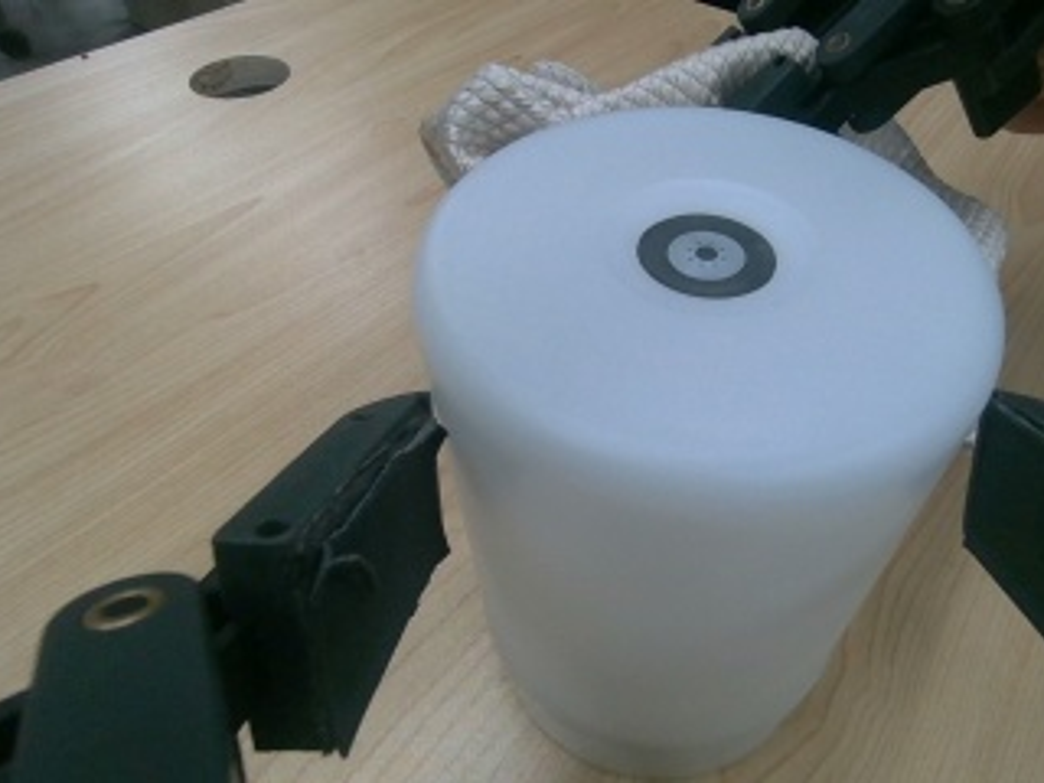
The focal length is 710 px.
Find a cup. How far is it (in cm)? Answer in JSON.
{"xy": [706, 425], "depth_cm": 6.8}
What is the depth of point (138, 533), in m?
0.20
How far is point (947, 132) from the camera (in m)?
0.37
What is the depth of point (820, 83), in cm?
14.1
